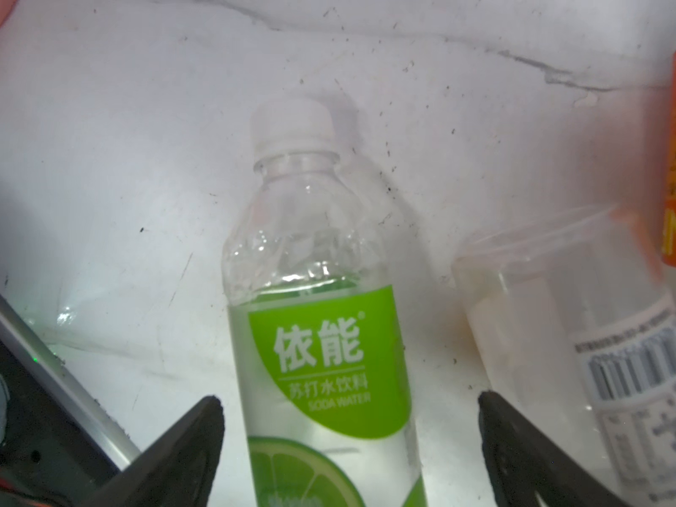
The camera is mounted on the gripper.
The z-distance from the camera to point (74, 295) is 0.155 m.
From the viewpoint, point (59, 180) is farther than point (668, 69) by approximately 0.037 m.
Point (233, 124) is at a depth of 0.141 m.
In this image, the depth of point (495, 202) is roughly 0.128 m.
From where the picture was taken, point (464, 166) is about 0.129 m away.
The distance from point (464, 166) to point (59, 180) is 0.205 m.
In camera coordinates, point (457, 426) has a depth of 0.135 m.
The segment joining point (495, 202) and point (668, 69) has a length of 0.089 m.
